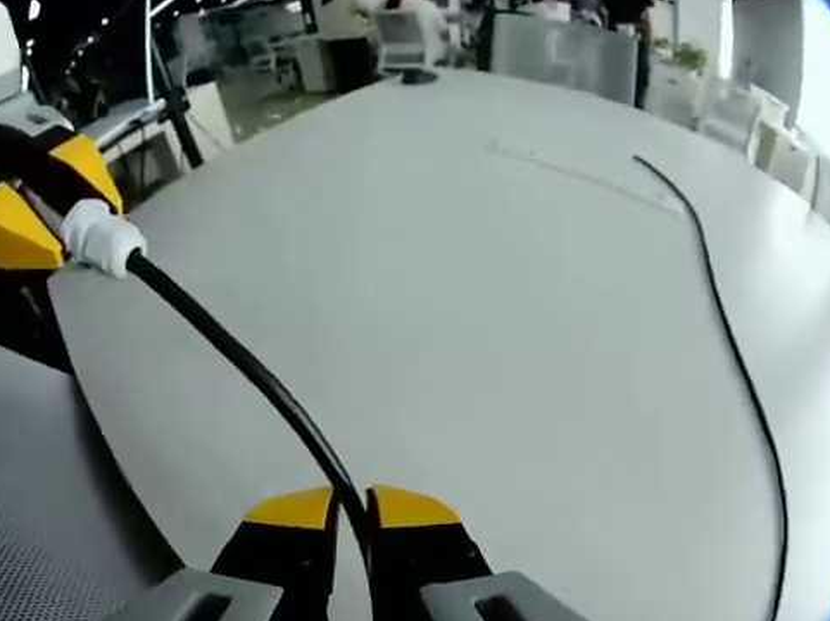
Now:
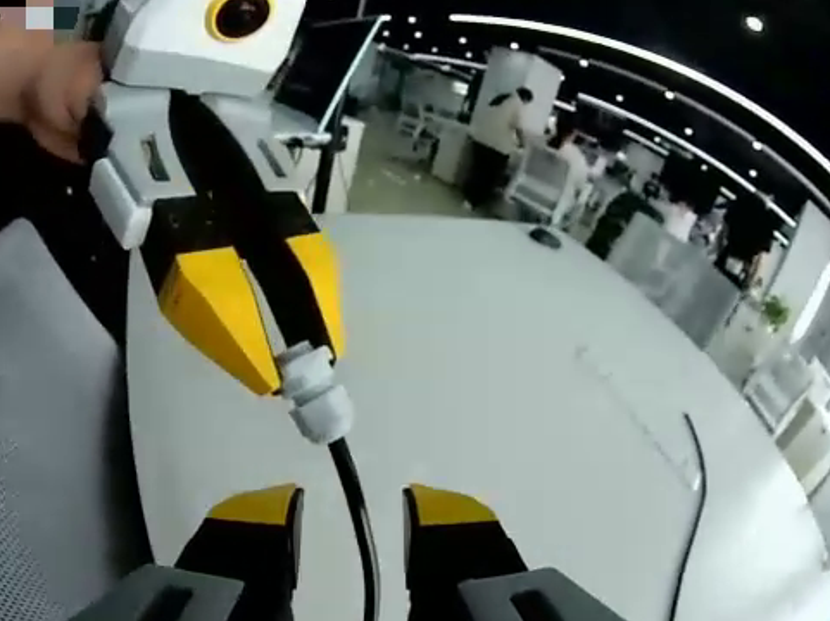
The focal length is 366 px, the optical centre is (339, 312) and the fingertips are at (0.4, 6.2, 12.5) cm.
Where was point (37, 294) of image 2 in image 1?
out of view
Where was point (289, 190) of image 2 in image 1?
[51, 127]
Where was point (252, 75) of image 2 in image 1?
[1, 80]
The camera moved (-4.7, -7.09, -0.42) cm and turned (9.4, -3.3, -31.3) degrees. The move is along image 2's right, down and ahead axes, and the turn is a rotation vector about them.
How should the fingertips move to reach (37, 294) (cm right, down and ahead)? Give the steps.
Match in image 1: out of view, so can't triangulate
Depth by eye ~ 21.2 cm
Right of the camera ~ -23.5 cm
Down from the camera ~ -1.4 cm
From the fingertips = (right, down, depth) - fingertips = (-23.5, -1.4, 21.2) - (0.4, 6.2, 12.5) = (-23.9, -7.6, 8.7) cm
Between the fingers? no
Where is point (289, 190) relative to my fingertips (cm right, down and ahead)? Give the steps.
Match in image 1: (51, 127)
Lens distortion: too large to triangulate
Depth by eye ~ 13.8 cm
Right of the camera ~ -2.0 cm
Down from the camera ~ -4.8 cm
From the fingertips = (right, down, depth) - fingertips = (-2.0, -4.8, 13.8) - (0.4, 6.2, 12.5) = (-2.4, -11.0, 1.3) cm
Between the fingers? no
